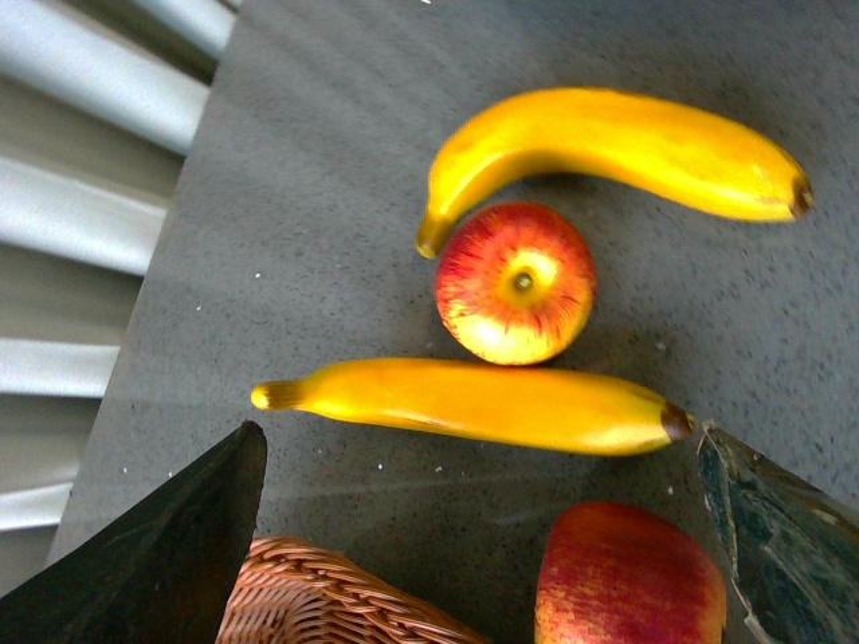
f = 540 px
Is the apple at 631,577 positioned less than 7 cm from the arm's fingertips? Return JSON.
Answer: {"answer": false}
